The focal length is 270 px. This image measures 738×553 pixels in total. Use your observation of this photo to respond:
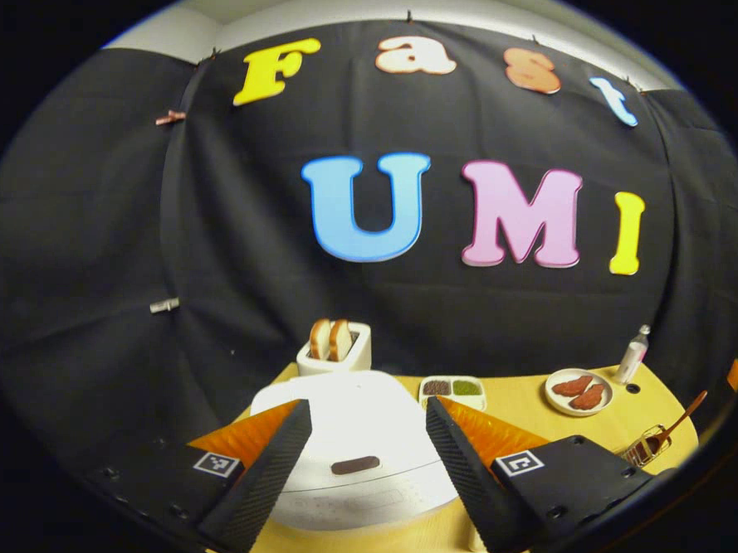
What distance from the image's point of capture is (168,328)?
689 millimetres

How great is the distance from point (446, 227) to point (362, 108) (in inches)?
17.06

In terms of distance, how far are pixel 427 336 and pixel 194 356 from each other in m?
0.782

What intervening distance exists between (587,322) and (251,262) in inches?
41.35

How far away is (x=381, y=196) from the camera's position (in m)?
0.643

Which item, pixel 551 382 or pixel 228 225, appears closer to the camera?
pixel 551 382

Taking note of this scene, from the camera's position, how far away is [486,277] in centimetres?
64.5

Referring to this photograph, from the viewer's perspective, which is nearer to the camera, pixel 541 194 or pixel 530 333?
pixel 541 194

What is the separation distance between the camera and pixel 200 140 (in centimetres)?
63.7

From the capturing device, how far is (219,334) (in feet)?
2.551

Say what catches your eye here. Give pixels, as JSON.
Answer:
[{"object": "white rice cooker", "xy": [354, 450]}]

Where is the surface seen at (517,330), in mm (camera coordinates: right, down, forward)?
(424, 171, 658)

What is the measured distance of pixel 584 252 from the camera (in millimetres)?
572

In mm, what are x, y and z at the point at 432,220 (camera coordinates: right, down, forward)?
(158, -160, 636)

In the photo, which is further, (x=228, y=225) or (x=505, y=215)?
(x=228, y=225)

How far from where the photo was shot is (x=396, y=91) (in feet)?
1.818

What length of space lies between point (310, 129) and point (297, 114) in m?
0.079

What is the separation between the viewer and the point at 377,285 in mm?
699
